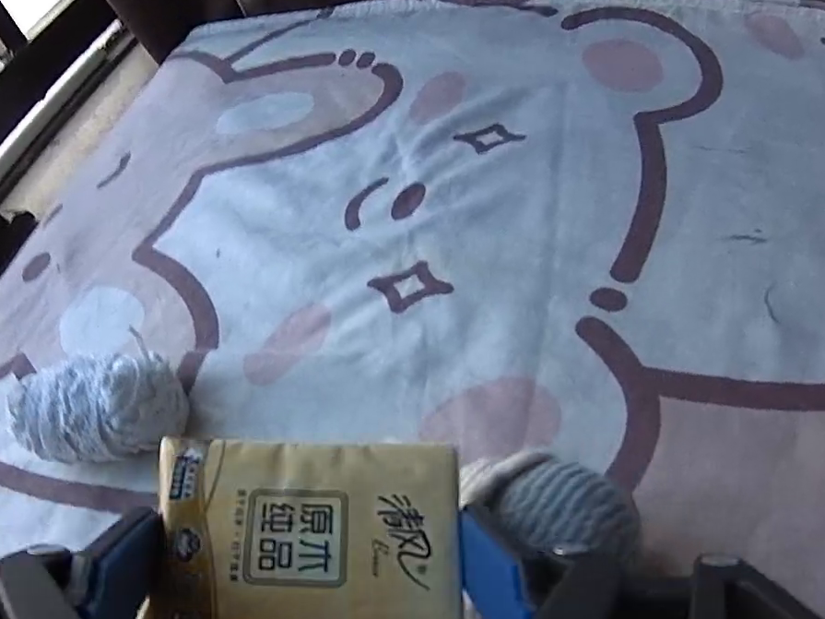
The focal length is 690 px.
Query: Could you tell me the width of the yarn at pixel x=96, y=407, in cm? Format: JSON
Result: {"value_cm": 4.4}
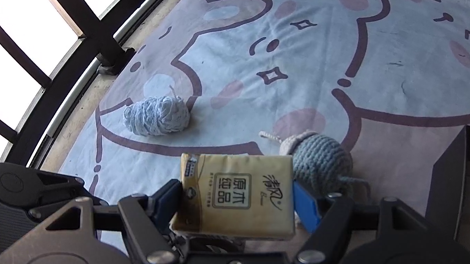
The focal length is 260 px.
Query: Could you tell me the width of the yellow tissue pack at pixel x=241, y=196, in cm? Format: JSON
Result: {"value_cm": 5.8}
